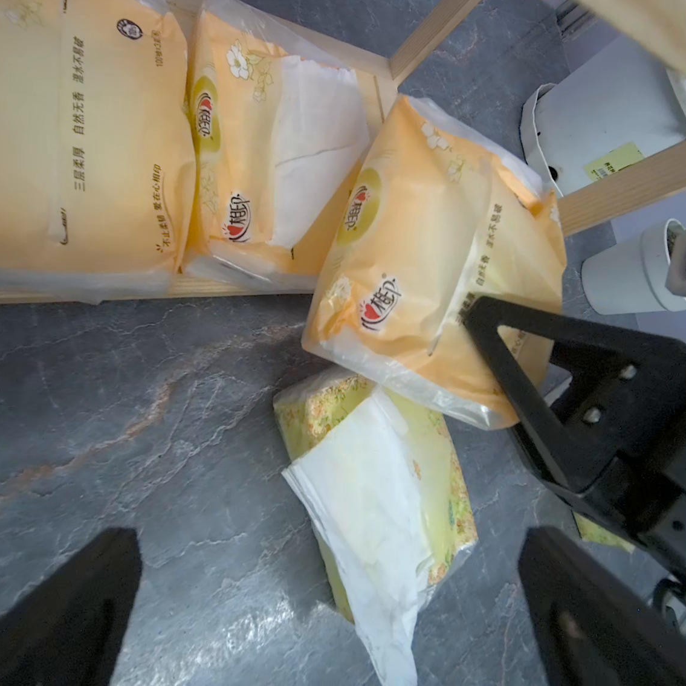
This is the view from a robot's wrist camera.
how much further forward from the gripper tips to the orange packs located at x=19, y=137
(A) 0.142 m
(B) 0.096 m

B

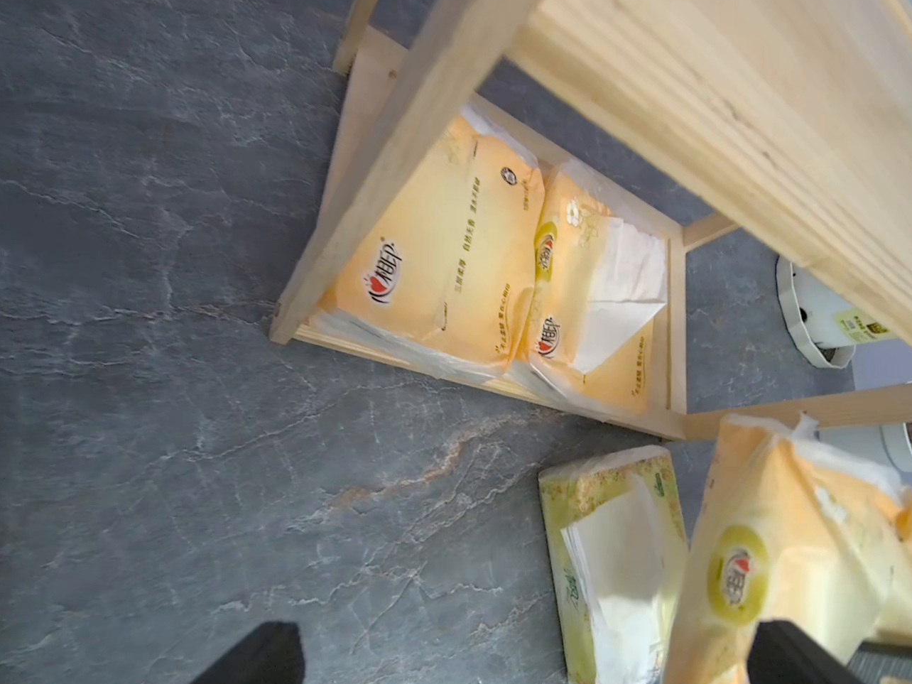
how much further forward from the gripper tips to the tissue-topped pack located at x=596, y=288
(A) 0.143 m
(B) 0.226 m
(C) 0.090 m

B

